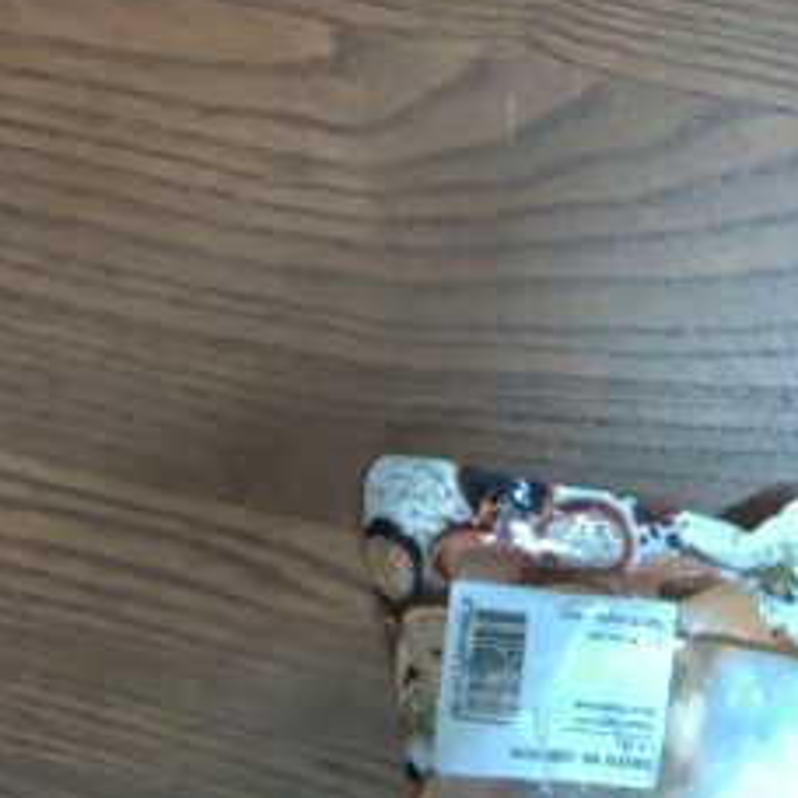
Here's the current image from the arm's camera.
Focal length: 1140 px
[INFO] the white label at pixel <554, 659> width across: 5 cm
[INFO] the white label at pixel <554, 659> distance from lens: 24 cm
[INFO] range the white label at pixel <554, 659> to the packet at pixel <701, 694>: 3 cm
